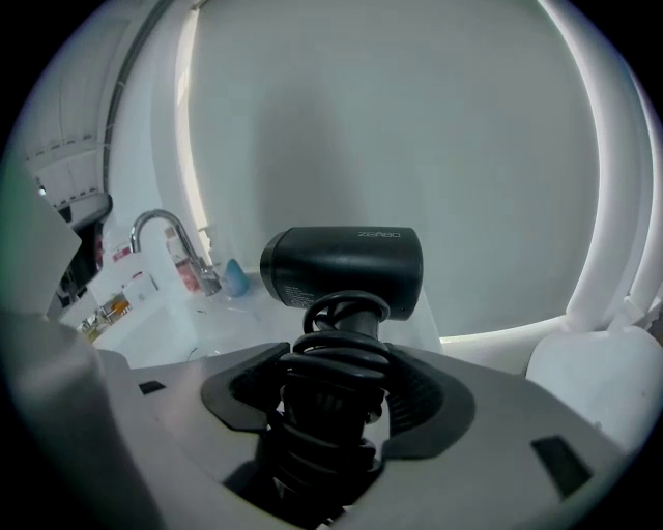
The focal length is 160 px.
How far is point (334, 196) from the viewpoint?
1.264ft

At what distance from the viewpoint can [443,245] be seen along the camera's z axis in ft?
1.163

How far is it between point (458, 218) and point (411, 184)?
14.5 cm

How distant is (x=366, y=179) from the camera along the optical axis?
346mm

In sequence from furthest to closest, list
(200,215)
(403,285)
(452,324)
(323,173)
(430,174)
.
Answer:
(200,215) > (452,324) > (323,173) > (430,174) > (403,285)

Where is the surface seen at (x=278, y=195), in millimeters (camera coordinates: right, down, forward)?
(-163, -209, 427)

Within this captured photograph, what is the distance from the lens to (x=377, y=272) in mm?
102

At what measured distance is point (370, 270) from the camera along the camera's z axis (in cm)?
10.2

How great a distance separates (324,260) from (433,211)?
35.7 cm

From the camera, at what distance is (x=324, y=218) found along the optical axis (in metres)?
0.420

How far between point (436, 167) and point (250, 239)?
61.2 cm

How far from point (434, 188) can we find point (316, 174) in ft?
0.963

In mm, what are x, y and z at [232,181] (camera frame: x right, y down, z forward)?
(-350, -292, 452)

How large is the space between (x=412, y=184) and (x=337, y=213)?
0.201 metres

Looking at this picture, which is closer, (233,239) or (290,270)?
(290,270)

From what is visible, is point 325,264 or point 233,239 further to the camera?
point 233,239

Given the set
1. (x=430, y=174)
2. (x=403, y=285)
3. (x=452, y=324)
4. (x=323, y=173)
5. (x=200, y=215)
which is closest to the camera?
(x=403, y=285)

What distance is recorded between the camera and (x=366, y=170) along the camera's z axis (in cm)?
33.5

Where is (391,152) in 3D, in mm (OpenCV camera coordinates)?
(133, -259, 302)

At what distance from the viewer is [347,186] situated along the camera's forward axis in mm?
365

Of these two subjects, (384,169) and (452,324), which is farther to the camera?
(452,324)

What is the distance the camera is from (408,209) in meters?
0.347

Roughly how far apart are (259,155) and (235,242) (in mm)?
345
